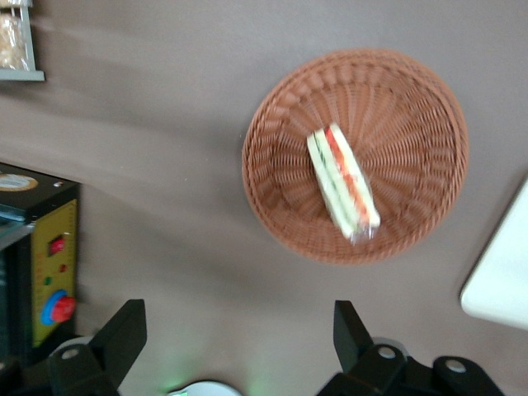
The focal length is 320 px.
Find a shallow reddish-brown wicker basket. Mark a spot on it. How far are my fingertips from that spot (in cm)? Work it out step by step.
Where the fingertips would meet: pixel (242, 304), depth ≈ 16.3 cm
Shallow reddish-brown wicker basket: pixel (398, 115), depth ≈ 43.6 cm
Forward = object depth - fingertip depth = 43.6 - 16.3 = 27.3 cm
Right of the fingertips ≈ 19.3 cm
Down from the fingertips ≈ -17.1 cm
Total distance = sqrt(forward^2 + right^2 + down^2) = sqrt(27.3^2 + 19.3^2 + (-17.1)^2) = 37.6 cm
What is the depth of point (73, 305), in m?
0.555
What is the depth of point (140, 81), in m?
0.455
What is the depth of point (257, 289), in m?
0.570
